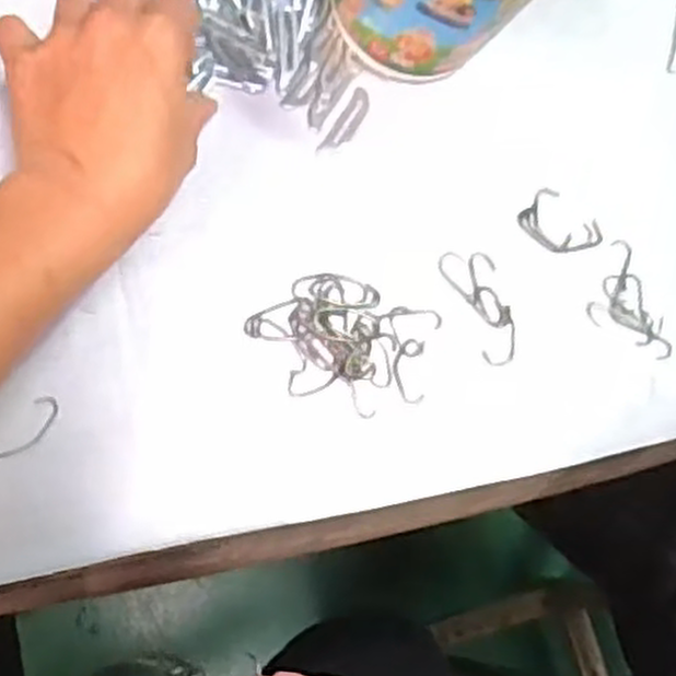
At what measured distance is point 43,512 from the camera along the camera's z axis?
13.88 inches

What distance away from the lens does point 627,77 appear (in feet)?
1.64

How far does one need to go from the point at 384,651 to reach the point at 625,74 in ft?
1.42

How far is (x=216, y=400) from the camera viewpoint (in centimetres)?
39.1

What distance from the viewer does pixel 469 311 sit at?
0.44 meters

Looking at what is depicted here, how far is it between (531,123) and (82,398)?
0.853 feet

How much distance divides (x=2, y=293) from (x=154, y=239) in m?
0.12

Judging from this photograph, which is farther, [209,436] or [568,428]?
[568,428]

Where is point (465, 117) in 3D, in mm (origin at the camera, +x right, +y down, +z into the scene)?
(57, -102, 464)

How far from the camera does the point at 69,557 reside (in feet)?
1.15

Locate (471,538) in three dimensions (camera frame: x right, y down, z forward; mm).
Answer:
(178, 282, 1205)

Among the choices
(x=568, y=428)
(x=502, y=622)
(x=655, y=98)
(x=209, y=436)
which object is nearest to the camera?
(x=209, y=436)

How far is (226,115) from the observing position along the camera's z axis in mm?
429

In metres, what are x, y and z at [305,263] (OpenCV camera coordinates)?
(-0.018, -0.032, 0.421)

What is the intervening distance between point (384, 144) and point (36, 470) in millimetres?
229

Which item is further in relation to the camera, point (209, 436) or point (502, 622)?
point (502, 622)

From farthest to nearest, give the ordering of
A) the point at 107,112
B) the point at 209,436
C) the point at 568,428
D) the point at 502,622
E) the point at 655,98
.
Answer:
the point at 502,622
the point at 655,98
the point at 568,428
the point at 209,436
the point at 107,112

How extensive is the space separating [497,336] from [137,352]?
172mm

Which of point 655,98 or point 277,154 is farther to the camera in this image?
point 655,98

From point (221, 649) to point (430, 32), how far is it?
897 millimetres

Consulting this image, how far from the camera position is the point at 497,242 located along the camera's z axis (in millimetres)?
452

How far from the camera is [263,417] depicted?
1.294ft

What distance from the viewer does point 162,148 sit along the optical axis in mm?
342
